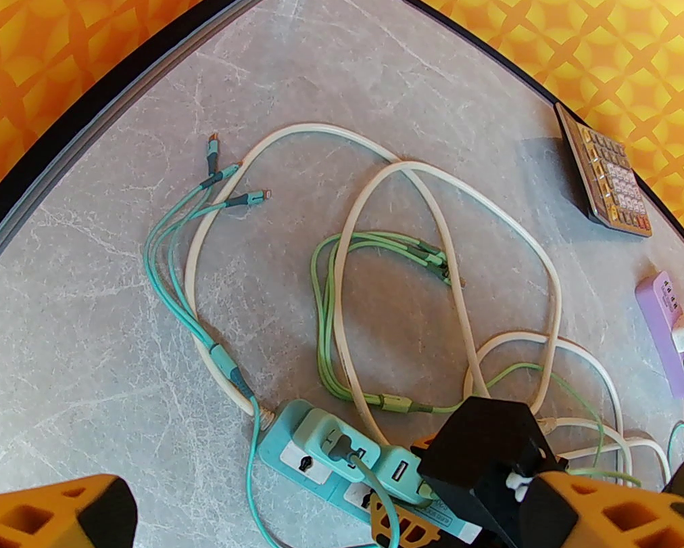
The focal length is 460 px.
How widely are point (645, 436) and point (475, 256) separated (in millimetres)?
304

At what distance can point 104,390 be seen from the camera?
0.270 m

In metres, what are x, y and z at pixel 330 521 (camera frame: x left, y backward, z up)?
(0.006, -0.287, -0.176)

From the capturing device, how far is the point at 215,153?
344 millimetres

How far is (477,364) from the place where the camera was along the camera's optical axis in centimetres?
34.0

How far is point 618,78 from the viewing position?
447mm

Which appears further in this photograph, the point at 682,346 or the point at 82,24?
the point at 682,346

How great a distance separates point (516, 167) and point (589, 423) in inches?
10.65

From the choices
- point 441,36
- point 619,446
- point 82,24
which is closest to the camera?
point 82,24

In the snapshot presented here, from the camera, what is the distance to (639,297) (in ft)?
1.467

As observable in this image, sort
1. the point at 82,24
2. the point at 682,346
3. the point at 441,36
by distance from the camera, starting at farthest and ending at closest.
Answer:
the point at 441,36 > the point at 682,346 > the point at 82,24

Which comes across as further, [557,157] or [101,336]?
[557,157]

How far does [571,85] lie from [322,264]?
1.398ft

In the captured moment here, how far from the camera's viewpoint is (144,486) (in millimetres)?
258

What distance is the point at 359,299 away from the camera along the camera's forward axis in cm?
34.7

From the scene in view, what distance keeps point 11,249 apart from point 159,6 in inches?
10.29

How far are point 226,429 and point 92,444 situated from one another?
0.096 meters

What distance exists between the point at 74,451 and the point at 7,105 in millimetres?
259

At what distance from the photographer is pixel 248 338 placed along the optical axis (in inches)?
12.29

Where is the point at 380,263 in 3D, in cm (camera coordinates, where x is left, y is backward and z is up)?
(-3.0, -36.1, 0.8)

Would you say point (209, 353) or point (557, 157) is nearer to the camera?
point (209, 353)

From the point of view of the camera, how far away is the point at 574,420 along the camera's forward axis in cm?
36.3

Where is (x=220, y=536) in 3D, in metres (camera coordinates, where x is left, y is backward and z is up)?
(0.080, -0.262, -0.179)
